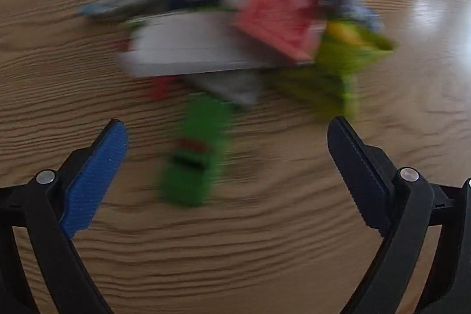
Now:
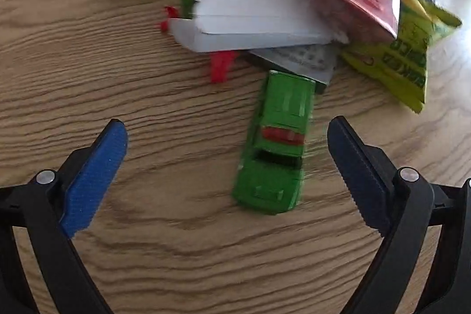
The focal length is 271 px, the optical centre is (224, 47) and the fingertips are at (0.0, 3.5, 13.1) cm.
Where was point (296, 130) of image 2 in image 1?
[207, 143]
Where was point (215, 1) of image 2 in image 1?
[153, 37]
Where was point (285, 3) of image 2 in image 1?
[213, 36]
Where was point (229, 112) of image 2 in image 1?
[165, 124]
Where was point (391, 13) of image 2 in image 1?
[311, 43]
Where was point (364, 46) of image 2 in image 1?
[288, 71]
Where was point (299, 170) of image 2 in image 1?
[206, 175]
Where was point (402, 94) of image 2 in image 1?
[327, 114]
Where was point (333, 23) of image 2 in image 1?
[256, 52]
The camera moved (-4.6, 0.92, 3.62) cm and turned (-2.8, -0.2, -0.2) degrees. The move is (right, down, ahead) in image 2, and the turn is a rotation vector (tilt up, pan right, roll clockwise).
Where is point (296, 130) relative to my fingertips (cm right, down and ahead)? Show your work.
In image 1: (207, 143)
Lens distortion: small
Corrected for the turn = (207, 143) rotated by (2.8, 0.2, 0.2) degrees = (208, 128)
Shift in x = 208 - 296 = -88 px
Pixels from centre = 208 - 224 = -16 px
Depth = (focal length * move right - pixels from centre * move ahead) / shift = (271 * (-4.6) - (-16) * 3.62) / (-88) = (-1246.6 - (-57.92)) / (-88) = -1188.68 / (-88) = 13.5 cm
Right of the camera ~ 3.8 cm
Down from the camera ~ 4.4 cm
Offset = (right, down, depth) - fingertips = (3.8, 4.4, 13.5) - (0.0, 3.5, 13.1) = (3.8, 0.9, 0.4) cm
Between the fingers? maybe
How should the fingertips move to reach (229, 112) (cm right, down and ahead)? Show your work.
In image 1: (165, 124)
Lens distortion: small
Corrected for the turn = (165, 124) rotated by (2.8, 0.2, 0.2) degrees = (166, 110)
Shift in x = 166 - 229 = -63 px
Pixels from centre = 166 - 224 = -58 px
Depth = (focal length * move right - pixels from centre * move ahead) / shift = (271 * (-4.6) - (-58) * 3.62) / (-63) = (-1246.6 - (-209.96)) / (-63) = -1036.64 / (-63) = 16.5 cm
Right of the camera = (x - centre x) * depth / focal length = (229 - 224) * 16.5 / 271 = 0.3 cm
Down from the camera = (y - centre y) * depth / focal length = (112 - 47) * 16.5 / 271 = 4.0 cm
Offset = (right, down, depth) - fingertips = (0.3, 4.0, 16.5) - (0.0, 3.5, 13.1) = (0.3, 0.5, 3.4) cm
Between the fingers? no
